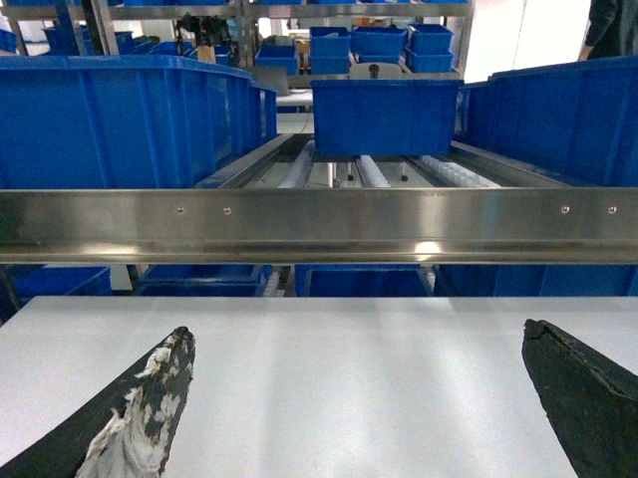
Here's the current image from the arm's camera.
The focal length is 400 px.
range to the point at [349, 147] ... 95.3 cm.
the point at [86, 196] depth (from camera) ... 47.2 cm.
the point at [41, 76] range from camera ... 44.2 cm.
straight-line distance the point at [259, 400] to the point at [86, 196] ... 31.1 cm.
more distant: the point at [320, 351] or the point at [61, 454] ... The point at [320, 351].
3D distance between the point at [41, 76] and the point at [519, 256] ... 59.3 cm.
